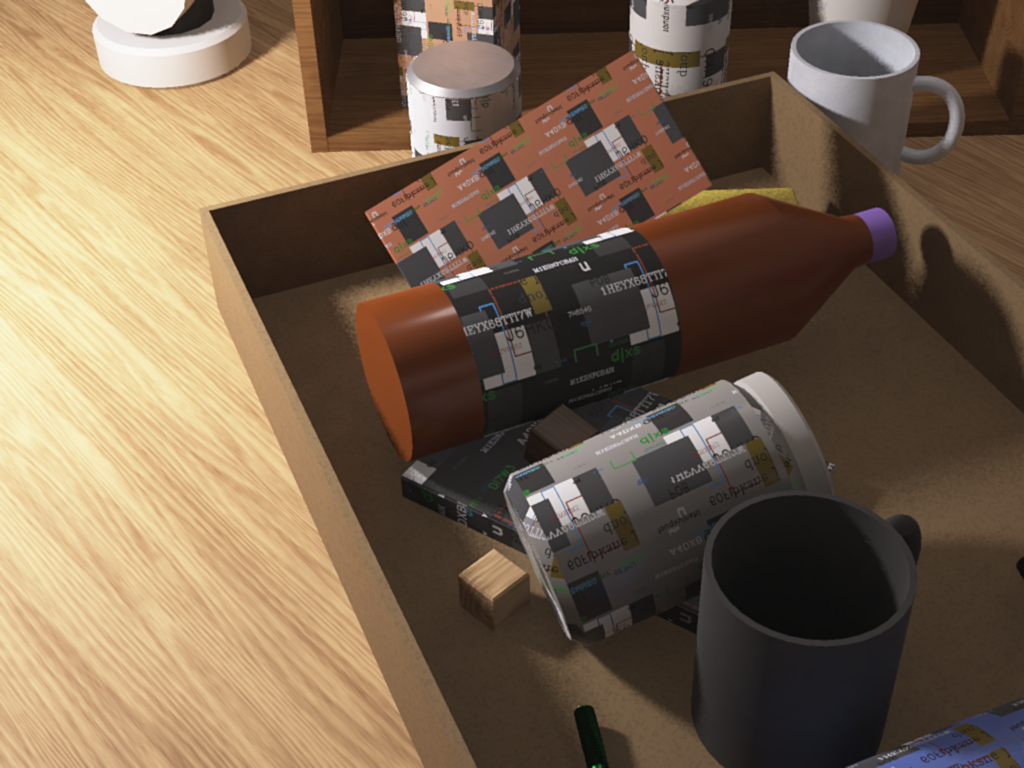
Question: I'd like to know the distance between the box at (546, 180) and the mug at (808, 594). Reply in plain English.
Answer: A straight line from the box at (546, 180) to the mug at (808, 594) would be 30.0 cm long.

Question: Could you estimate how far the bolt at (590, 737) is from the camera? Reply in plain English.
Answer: The bolt at (590, 737) is at a depth of 65.3 cm.

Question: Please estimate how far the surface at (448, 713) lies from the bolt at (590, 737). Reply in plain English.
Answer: The distance separating the surface at (448, 713) and the bolt at (590, 737) is roughly 9.0 cm.

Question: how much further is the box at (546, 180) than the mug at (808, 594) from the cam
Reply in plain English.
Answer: The depth gap between the mug at (808, 594) and the farther box at (546, 180) is 16.9 cm.

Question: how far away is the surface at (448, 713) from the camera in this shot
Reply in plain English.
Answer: In this image, the depth of the surface at (448, 713) is roughly 59.2 cm.

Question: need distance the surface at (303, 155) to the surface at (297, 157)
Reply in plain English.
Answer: The actual distance between the surface at (303, 155) and the surface at (297, 157) is close to 0.5 cm.

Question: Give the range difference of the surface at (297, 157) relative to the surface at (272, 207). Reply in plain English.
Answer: The difference in camera distance, the surface at (297, 157) minus the surface at (272, 207), is 17.1 cm.

